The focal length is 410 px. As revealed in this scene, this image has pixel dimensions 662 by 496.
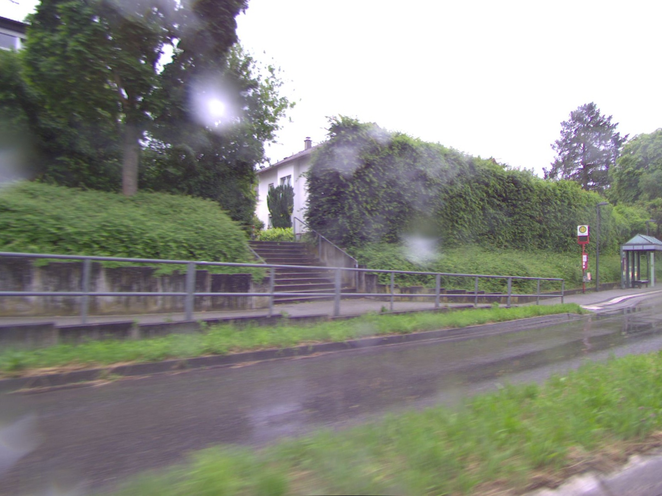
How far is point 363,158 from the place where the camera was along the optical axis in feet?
45.0

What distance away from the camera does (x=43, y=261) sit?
7.64m

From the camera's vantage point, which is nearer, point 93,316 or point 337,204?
point 93,316

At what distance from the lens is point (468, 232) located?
1806cm

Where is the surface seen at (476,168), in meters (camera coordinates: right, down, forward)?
(6.49, -3.39, 17.78)

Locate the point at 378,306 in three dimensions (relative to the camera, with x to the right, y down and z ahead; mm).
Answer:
(1085, 1267, 9106)

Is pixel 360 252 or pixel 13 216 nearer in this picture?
pixel 13 216

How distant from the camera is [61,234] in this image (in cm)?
816

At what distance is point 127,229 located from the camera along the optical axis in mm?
8679

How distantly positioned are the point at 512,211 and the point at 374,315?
578 inches

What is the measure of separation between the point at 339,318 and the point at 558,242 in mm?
19708

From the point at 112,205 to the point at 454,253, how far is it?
38.8 feet

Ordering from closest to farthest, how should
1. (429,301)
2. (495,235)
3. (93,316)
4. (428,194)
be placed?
(93,316), (429,301), (428,194), (495,235)

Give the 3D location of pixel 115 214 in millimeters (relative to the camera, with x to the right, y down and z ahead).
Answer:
(-4529, -678, 8859)

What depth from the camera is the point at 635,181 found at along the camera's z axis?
41090 mm

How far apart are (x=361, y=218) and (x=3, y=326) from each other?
1012 cm

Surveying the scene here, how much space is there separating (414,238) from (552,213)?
39.1ft

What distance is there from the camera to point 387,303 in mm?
9419

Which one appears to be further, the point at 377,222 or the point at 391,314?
the point at 377,222

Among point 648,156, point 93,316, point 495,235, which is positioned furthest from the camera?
point 648,156

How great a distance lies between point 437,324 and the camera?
28.8 feet

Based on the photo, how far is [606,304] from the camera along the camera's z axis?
14.2 meters

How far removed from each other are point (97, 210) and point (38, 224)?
1.04m
